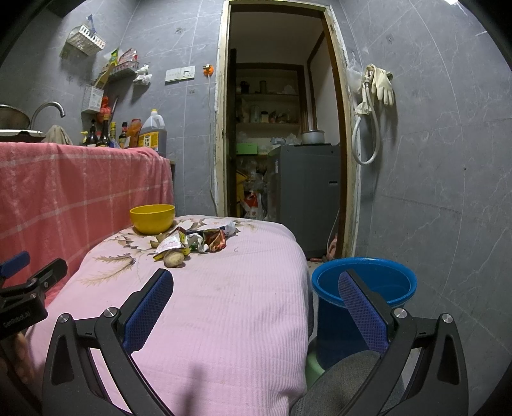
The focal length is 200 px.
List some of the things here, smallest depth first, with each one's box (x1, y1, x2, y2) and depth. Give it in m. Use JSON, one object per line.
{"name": "potato", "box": [164, 251, 184, 268], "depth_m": 0.303}
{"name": "crumpled snack wrapper", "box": [153, 227, 191, 260], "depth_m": 0.341}
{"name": "blue plastic bucket", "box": [312, 257, 417, 370], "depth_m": 0.342}
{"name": "crumpled snack wrapper", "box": [187, 233, 210, 253], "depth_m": 0.382}
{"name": "crumpled snack wrapper", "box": [204, 229, 226, 252], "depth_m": 0.396}
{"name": "yellow bowl", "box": [130, 204, 175, 235], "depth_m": 0.471}
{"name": "white rubber glove", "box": [371, 65, 394, 106], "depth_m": 0.609}
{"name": "dark glass bottle", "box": [96, 114, 109, 147], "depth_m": 0.691}
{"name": "plastic oil jug", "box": [138, 109, 167, 157], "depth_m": 0.741}
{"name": "dark glass bottle", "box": [118, 122, 128, 148], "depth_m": 0.821}
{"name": "gray refrigerator", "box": [266, 145, 340, 259], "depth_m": 1.320}
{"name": "metal cooking pot", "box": [301, 130, 325, 144], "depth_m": 1.411}

